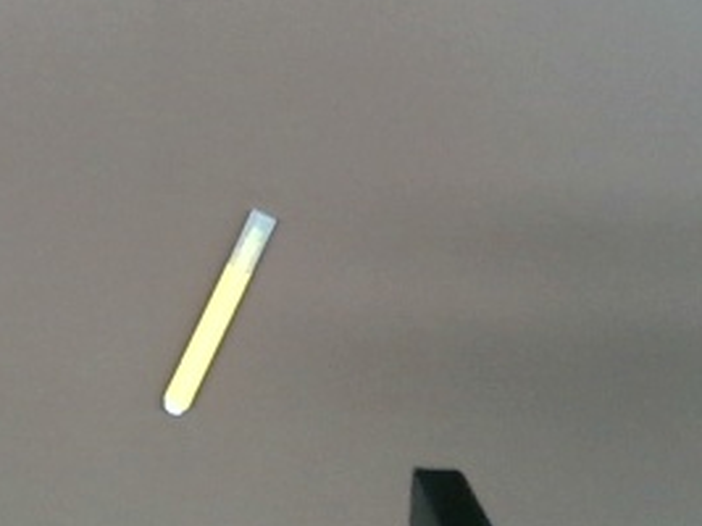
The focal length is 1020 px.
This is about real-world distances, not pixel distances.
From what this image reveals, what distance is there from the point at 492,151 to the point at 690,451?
22.3 cm

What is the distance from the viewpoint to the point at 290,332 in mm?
614

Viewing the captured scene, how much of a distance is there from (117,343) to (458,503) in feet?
1.581

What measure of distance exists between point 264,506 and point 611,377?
0.221 m

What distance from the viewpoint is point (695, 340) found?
0.650m

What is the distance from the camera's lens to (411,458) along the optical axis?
0.646 meters

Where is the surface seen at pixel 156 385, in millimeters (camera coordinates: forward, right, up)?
(611, -116, -72)

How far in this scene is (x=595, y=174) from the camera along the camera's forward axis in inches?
24.14

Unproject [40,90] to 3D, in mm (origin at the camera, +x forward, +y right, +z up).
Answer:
(555, -176, 97)

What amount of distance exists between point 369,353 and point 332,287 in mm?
46

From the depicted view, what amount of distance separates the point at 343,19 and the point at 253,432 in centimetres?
25.1

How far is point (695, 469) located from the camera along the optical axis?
0.673 meters

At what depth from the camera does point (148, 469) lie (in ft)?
2.050

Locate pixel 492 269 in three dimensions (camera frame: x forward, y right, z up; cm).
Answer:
(62.0, 8.1, -0.2)

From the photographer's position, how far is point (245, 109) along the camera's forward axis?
0.573m

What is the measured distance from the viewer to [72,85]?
1.825ft

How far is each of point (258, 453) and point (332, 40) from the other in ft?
0.823

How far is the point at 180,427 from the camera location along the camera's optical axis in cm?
62.0
